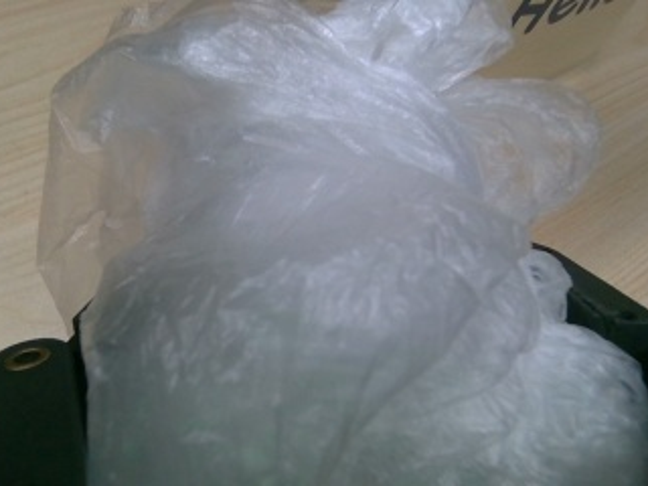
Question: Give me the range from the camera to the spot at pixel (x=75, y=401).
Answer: 5.9 centimetres

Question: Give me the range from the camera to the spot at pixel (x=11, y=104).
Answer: 17.7 centimetres

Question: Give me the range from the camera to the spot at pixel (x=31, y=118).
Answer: 17.4 centimetres

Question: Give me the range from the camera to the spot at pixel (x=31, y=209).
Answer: 15.4 centimetres

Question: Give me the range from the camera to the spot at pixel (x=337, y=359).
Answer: 6.1 centimetres

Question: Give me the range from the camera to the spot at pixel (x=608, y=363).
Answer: 7.2 centimetres

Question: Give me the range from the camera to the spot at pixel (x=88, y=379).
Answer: 6.6 centimetres

